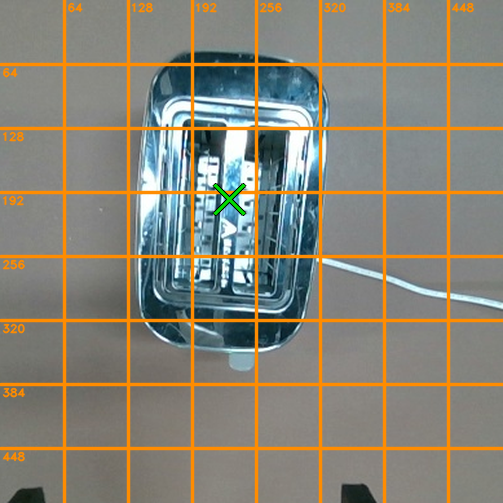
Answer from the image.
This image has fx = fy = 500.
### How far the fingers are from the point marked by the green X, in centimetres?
approximately 29.2 cm

